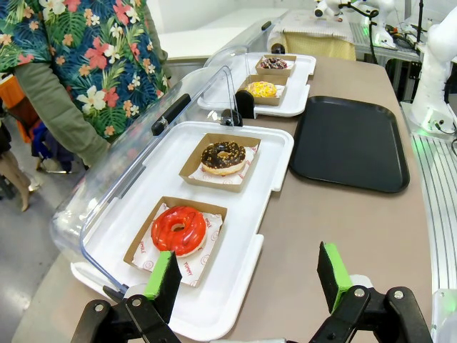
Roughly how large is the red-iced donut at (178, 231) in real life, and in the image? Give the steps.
True size ≈ 9.1 cm
Opposite edges: (151, 231), (206, 231)
Size in the image = 206 − 151 = 55 px
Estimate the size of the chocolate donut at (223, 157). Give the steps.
True size ≈ 9.0 cm
Opposite edges: (201, 158), (245, 158)
Size in the image = 245 − 201 = 44 px
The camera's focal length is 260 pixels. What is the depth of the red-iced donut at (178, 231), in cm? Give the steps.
Depth = focal length × true size / size in the image = 260 × 9.1 / 55 = 43.0 cm
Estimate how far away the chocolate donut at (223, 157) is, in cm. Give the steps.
Depth = focal length × true size / size in the image = 260 × 9.0 / 44 = 53.2 cm
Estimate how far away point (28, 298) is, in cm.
124.3
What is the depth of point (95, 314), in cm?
8.9
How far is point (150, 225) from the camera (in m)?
0.438
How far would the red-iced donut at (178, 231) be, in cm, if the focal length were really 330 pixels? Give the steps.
Depth = focal length × true size / size in the image = 330 × 9.1 / 55 = 54.6 cm
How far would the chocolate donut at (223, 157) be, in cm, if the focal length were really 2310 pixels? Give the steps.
Depth = focal length × true size / size in the image = 2310 × 9.0 / 44 = 472.5 cm
